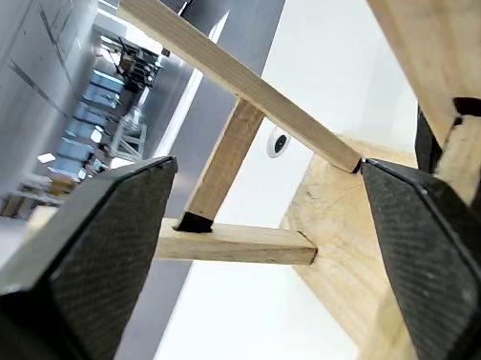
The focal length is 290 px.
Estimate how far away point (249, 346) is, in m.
0.31
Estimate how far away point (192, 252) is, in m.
0.21
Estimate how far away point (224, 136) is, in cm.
21.5
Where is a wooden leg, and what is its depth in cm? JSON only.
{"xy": [140, 9], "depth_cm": 15.7}
